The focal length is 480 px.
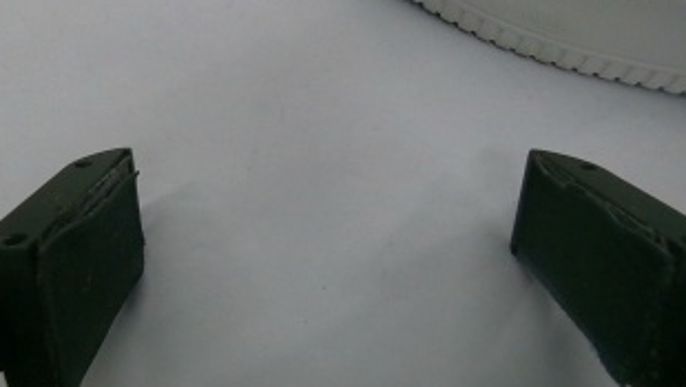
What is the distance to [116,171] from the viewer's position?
3.11 inches

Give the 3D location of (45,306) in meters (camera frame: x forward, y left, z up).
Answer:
(0.057, 0.037, -0.014)

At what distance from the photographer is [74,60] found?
118 millimetres

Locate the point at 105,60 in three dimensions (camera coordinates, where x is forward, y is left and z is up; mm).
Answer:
(119, 62, 35)

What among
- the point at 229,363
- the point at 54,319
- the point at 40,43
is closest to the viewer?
the point at 54,319

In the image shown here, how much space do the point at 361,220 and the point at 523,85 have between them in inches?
2.29

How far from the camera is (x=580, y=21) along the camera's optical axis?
125 mm

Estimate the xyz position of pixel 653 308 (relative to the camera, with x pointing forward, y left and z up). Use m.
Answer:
(0.065, -0.039, -0.015)

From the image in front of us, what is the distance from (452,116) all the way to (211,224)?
65mm

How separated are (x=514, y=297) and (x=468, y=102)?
0.162 feet

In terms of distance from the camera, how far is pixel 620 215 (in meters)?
0.070

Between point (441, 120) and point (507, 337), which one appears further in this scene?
point (441, 120)

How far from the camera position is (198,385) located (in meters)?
0.091

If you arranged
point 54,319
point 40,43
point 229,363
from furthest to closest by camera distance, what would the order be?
point 40,43 > point 229,363 > point 54,319

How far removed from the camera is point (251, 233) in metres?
0.104

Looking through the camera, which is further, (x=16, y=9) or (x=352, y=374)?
(x=16, y=9)

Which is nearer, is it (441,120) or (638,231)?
(638,231)

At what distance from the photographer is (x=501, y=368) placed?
9.9cm

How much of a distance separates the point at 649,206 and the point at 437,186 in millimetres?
48

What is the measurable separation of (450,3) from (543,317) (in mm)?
84

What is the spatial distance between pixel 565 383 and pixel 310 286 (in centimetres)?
5.3

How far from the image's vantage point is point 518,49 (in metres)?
0.133

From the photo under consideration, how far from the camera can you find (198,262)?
101 millimetres
